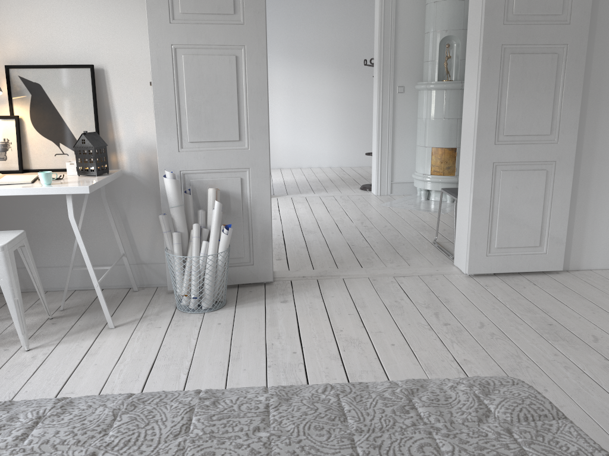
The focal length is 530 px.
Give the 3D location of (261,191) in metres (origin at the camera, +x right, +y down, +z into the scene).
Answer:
(-0.27, -0.22, 3.29)

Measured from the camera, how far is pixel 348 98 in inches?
353

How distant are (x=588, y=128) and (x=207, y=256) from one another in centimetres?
257

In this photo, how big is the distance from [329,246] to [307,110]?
16.8 ft

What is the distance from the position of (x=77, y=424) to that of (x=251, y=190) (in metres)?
2.38

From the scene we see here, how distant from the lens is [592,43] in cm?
331

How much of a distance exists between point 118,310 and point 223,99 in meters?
1.38

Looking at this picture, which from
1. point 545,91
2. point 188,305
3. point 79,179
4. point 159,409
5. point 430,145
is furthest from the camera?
point 430,145

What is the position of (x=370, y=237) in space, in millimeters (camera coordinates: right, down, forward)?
(569, 101, 4566)

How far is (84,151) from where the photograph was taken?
2.99m

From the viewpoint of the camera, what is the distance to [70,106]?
10.1ft

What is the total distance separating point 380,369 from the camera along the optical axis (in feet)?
7.77

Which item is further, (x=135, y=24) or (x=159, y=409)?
(x=135, y=24)

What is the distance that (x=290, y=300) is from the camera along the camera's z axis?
3178 millimetres

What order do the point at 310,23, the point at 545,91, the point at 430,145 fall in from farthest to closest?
the point at 310,23
the point at 430,145
the point at 545,91

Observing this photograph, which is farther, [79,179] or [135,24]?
[135,24]

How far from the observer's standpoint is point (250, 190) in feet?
10.8

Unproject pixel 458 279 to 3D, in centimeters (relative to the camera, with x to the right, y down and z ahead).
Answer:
(102, 36, 350)

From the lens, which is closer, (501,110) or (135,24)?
(135,24)

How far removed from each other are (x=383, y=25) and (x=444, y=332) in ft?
14.5

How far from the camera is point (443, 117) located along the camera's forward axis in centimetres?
580

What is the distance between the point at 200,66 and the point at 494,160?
1905 millimetres

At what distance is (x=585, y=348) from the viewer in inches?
99.8
